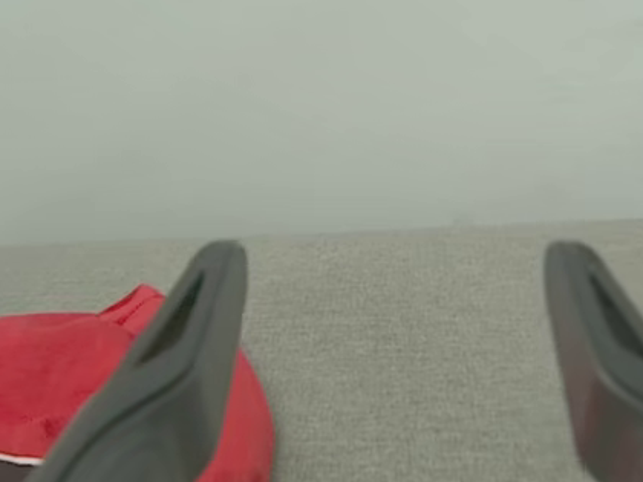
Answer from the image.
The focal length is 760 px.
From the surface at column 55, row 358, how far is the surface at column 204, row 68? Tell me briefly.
About 15.0 inches, straight-line.
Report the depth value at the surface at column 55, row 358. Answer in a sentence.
The camera is 11.1 inches from the surface at column 55, row 358.
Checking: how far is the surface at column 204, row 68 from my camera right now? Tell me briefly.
Around 24.1 inches.
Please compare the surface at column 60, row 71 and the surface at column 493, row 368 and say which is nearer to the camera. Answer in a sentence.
That would be the surface at column 493, row 368.
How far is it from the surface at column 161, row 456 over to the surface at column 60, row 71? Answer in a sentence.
That's roughly 24.0 inches.
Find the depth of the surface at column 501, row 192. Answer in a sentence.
That's 24.7 inches.
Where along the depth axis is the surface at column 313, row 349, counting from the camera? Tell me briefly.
13.3 inches, roughly.
